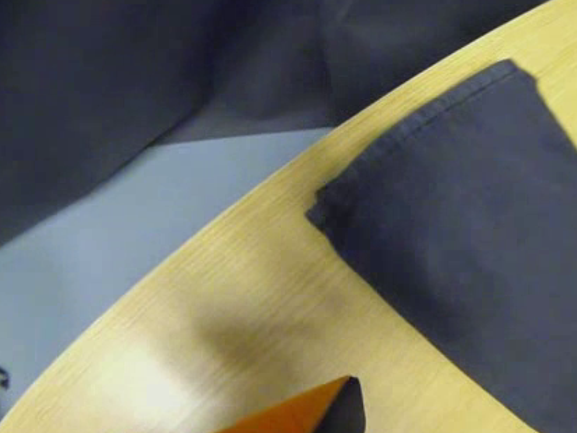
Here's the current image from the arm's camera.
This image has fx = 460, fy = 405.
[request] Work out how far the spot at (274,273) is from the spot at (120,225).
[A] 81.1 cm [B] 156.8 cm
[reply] A
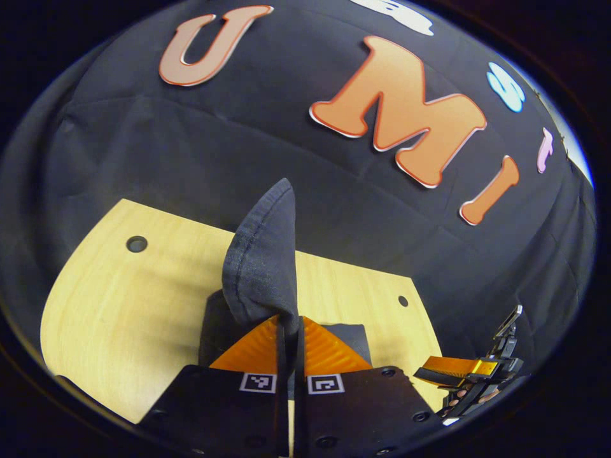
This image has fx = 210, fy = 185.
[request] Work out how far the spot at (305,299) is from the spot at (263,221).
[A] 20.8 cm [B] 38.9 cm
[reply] B
